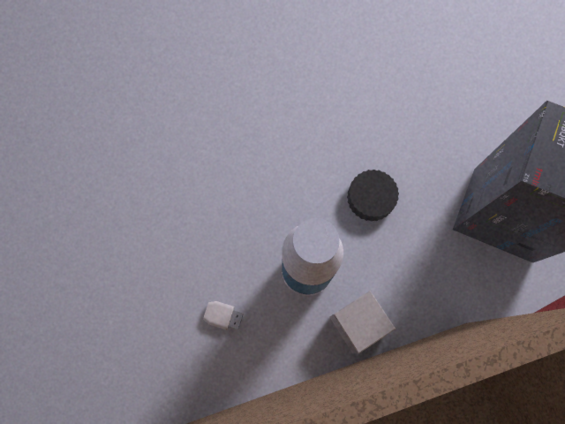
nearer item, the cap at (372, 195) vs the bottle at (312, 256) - the bottle
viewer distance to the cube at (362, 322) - 403 mm
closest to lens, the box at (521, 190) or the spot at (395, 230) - the box at (521, 190)
